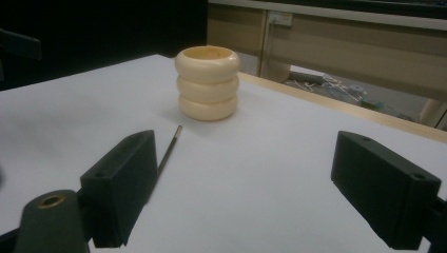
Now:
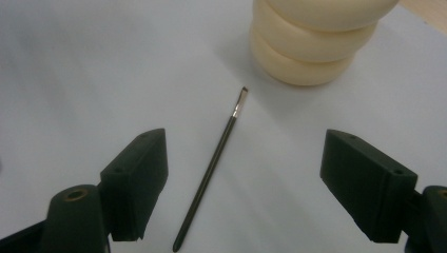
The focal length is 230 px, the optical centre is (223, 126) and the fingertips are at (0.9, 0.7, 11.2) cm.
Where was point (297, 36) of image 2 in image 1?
[203, 90]
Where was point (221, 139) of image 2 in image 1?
[168, 150]
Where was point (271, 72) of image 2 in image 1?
[194, 115]
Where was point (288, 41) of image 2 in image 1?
[197, 92]
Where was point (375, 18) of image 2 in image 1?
[233, 72]
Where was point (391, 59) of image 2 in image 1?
[263, 105]
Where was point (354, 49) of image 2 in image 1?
[233, 90]
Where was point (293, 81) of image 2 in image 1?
[208, 117]
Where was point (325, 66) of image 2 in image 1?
[222, 104]
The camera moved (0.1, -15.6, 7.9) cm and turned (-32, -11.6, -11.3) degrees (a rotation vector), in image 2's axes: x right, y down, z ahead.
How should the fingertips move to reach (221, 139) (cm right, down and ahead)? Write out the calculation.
Match in image 1: (168, 150)
Lens distortion: small
With the camera's turn undone = (168, 150) rotated by (32, 11.6, 11.3) degrees = (223, 7)
Shift in y = 7 - 139 = -132 px
Pixels from centre = 7 - 126 = -119 px
Depth = (focal length * move down - pixels from centre * move ahead) / shift = (230 * (-15.6) - (-119) * 7.9) / (-132) = (-3588 - (-940.1)) / (-132) = -2647.9 / (-132) = 20.1 cm
Right of the camera = (x - centre x) * depth / focal length = (221 - 223) * 20.1 / 230 = -0.2 cm
Down from the camera = (y - centre y) * depth / focal length = (139 - 126) * 20.1 / 230 = 1.1 cm
From the fingertips = (right, down, depth) - fingertips = (-0.2, 1.1, 20.1) - (0.9, 0.7, 11.2) = (-1.1, 0.4, 8.9) cm
Between the fingers? no
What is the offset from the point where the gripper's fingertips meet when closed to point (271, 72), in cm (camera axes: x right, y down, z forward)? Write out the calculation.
Match in image 1: (194, 115)
Lens distortion: small
With the camera's turn undone = (194, 115) rotated by (32, 11.6, 11.3) degrees = (259, -35)
Shift in y = -35 - 72 = -107 px
Pixels from centre = -35 - 126 = -161 px
Depth = (focal length * move down - pixels from centre * move ahead) / shift = (230 * (-15.6) - (-161) * 7.9) / (-107) = (-3588 - (-1271.9)) / (-107) = -2316.1 / (-107) = 21.6 cm
Right of the camera = (x - centre x) * depth / focal length = (271 - 223) * 21.6 / 230 = 4.5 cm
Down from the camera = (y - centre y) * depth / focal length = (72 - 126) * 21.6 / 230 = -5.1 cm
From the fingertips = (right, down, depth) - fingertips = (4.5, -5.1, 21.6) - (0.9, 0.7, 11.2) = (3.6, -5.8, 10.4) cm
Between the fingers? no
